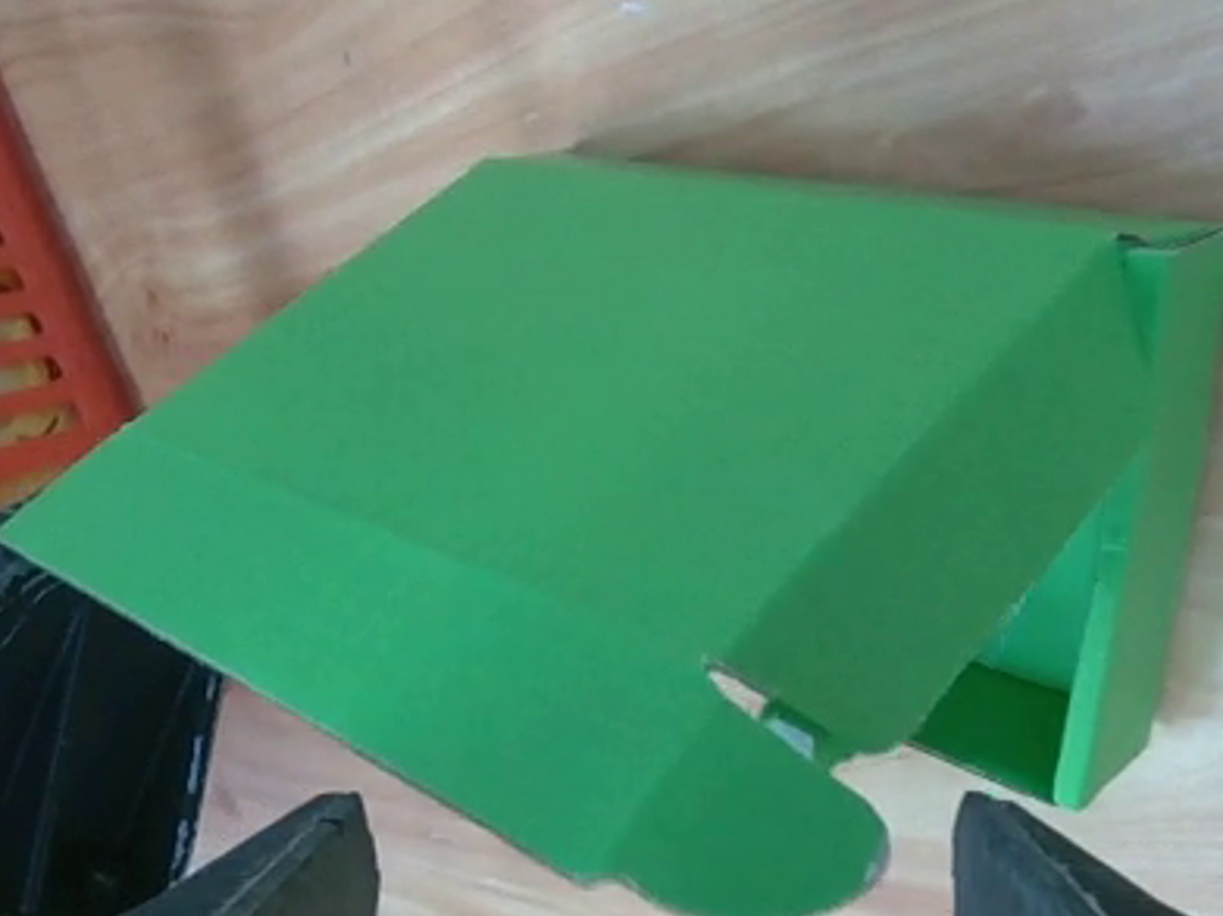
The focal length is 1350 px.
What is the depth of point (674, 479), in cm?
15.0
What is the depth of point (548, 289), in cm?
19.0
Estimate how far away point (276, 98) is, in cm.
30.6
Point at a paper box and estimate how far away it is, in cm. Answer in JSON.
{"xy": [689, 423], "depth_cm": 15.7}
